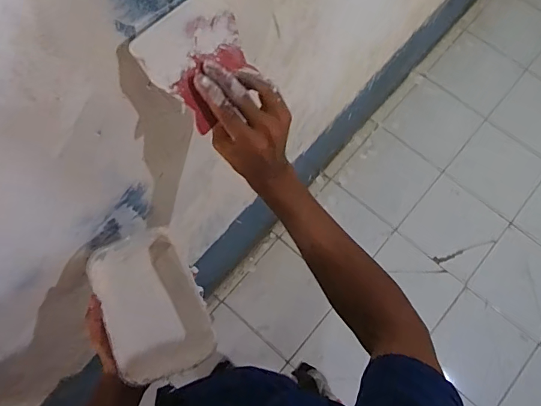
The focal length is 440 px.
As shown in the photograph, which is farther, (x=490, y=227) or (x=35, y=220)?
(x=490, y=227)

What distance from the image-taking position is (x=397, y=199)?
5.633 feet

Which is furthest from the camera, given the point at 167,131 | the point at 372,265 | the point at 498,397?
the point at 498,397

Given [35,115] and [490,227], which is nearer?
[35,115]

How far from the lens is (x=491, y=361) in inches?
62.59

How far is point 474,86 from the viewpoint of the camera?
200.3cm

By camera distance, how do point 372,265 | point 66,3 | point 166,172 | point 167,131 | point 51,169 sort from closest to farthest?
1. point 66,3
2. point 51,169
3. point 372,265
4. point 167,131
5. point 166,172

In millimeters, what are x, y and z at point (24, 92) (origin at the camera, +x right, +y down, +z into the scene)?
(-196, -88, 353)

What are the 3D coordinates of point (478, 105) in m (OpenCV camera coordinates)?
(0.931, -0.437, 1.983)

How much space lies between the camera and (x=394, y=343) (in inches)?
18.27

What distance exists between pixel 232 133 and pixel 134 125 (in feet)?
0.42

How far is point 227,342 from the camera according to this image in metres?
1.60

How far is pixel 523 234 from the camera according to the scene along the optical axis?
64.48 inches

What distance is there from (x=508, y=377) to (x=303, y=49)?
144.0 cm

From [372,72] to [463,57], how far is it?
97.4 centimetres

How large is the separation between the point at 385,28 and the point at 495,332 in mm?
1166

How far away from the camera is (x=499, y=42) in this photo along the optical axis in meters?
1.96

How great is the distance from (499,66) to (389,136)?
2.243 ft

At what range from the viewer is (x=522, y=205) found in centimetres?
174.4

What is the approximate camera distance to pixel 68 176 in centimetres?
46.3

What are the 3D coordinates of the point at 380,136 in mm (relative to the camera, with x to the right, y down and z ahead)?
(434, -263, 1738)

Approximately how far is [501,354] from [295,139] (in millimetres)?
1172

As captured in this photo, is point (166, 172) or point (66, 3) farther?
point (166, 172)
